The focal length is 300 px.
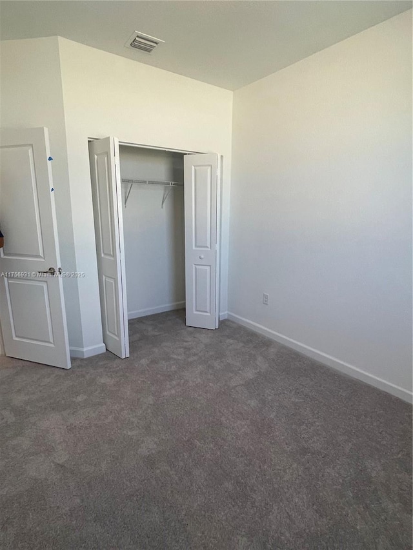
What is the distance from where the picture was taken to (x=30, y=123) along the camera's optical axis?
103 inches

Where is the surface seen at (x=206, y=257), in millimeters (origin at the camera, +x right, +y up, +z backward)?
(-4, 213, -3658)

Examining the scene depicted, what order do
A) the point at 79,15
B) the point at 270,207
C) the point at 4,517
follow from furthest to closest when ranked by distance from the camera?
the point at 270,207, the point at 79,15, the point at 4,517

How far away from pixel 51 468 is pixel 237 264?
9.35ft

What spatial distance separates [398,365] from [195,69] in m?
3.37

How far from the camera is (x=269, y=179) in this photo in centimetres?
334

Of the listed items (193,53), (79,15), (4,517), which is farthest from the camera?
(193,53)

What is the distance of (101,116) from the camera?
9.21 feet

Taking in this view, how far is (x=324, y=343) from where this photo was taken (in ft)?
9.83

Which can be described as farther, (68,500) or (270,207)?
(270,207)

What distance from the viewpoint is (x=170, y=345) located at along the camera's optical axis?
3375 millimetres

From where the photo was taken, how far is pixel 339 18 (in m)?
2.21

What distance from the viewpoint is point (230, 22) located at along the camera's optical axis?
2.26 meters

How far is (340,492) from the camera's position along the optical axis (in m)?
1.66

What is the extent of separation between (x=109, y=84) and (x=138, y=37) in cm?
52

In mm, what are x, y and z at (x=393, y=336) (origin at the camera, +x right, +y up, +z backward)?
(1536, -502, -2449)

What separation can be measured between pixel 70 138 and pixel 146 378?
2260 mm

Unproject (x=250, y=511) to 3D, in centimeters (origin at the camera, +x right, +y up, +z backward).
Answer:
(23, -123, -155)

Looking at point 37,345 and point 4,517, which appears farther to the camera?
point 37,345

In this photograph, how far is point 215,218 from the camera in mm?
3516

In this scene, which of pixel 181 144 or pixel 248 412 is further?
pixel 181 144

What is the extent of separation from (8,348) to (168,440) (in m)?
2.06

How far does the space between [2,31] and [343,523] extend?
159 inches
